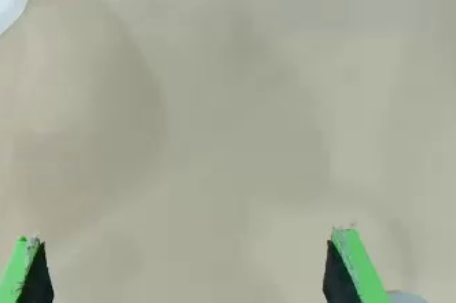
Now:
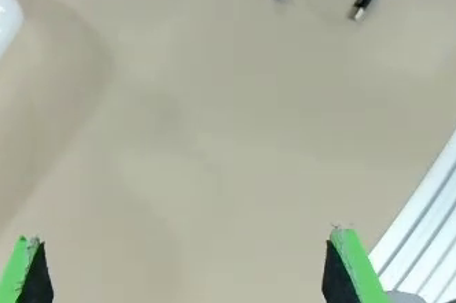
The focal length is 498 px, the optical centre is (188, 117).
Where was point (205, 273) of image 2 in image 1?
out of view
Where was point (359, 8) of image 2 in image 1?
out of view
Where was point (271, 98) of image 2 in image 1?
[416, 287]
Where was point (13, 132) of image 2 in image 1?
out of view
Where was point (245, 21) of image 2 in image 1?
[420, 137]
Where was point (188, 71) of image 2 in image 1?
[295, 201]
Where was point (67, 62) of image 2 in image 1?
[82, 108]
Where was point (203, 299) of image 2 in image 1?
out of view
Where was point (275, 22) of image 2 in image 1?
out of view
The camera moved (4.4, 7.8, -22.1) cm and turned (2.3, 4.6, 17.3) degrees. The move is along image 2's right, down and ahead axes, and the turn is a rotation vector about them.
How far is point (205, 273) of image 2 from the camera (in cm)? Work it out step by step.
Same point in image 1: out of view, so can't triangulate
Estimated depth: about 43.8 cm
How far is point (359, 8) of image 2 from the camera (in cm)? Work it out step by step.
Same point in image 1: out of view, so can't triangulate
Estimated depth: about 44.8 cm
